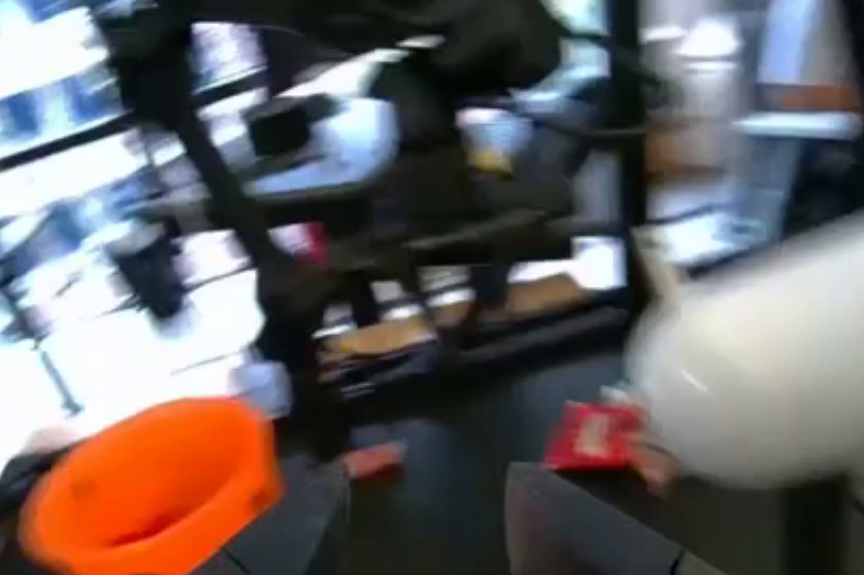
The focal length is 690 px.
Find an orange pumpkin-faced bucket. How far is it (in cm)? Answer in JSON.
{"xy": [154, 493], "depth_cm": 58.6}
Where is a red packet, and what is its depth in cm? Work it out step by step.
Pixel: (588, 444)
Edge pixels: (554, 436), (630, 436)
Span in pixels = 630 - 554 = 76 px
Physical span ≈ 6.5 cm
Distance from the camera = focal length × physical span / span in pixels = 690 × 6.5 / 76 = 59.0 cm
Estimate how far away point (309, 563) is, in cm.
7.5
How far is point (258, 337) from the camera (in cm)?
69.6
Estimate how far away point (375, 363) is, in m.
0.771
